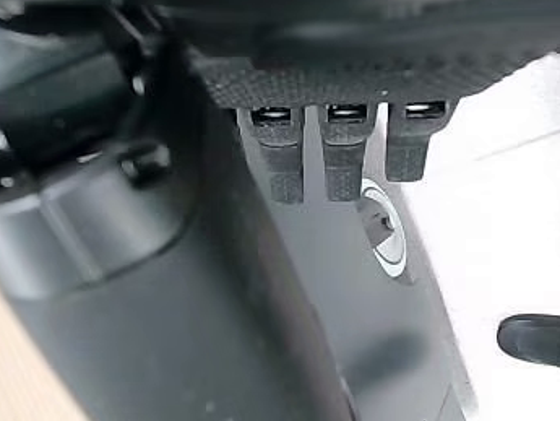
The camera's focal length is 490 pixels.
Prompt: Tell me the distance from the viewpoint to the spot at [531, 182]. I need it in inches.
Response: 23.9 in

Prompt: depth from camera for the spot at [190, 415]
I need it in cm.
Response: 7.2 cm

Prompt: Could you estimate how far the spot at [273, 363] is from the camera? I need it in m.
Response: 0.074 m

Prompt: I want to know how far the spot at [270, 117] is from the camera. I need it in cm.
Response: 11.2 cm

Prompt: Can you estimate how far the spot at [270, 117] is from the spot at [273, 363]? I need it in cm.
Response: 5.8 cm

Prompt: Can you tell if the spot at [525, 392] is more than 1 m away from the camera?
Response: nope

